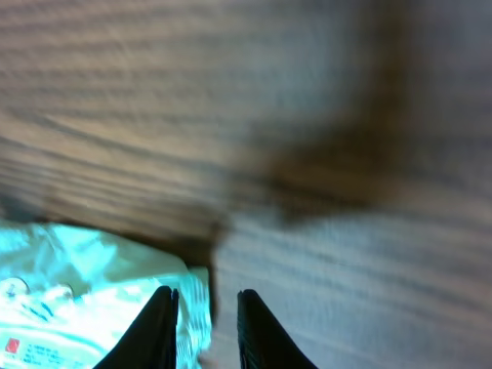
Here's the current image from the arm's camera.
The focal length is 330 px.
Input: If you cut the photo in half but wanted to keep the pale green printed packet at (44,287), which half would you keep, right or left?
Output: left
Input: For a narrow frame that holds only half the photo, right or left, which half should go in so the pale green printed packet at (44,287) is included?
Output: left
